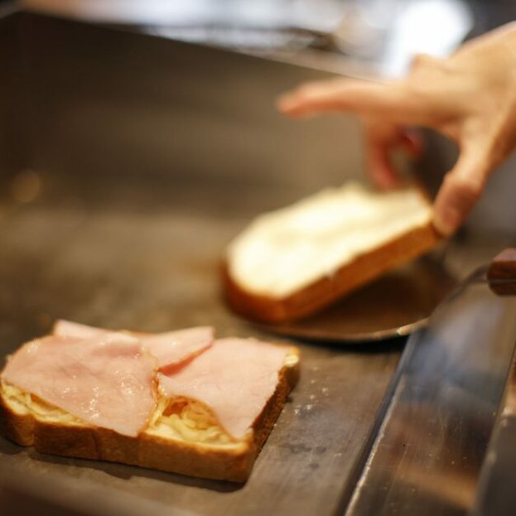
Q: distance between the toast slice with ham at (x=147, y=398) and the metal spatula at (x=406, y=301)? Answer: 16.3 cm
